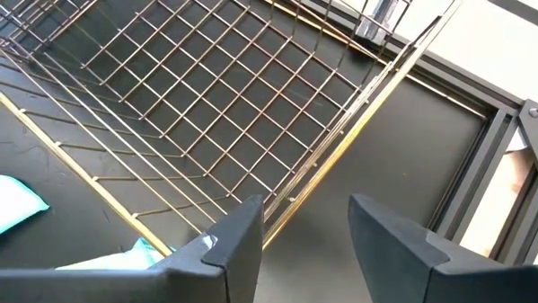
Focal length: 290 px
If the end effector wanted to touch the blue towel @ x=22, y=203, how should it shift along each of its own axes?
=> 25.2 centimetres left, 7.2 centimetres down, 13.7 centimetres forward
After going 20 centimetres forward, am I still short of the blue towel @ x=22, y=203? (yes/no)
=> no
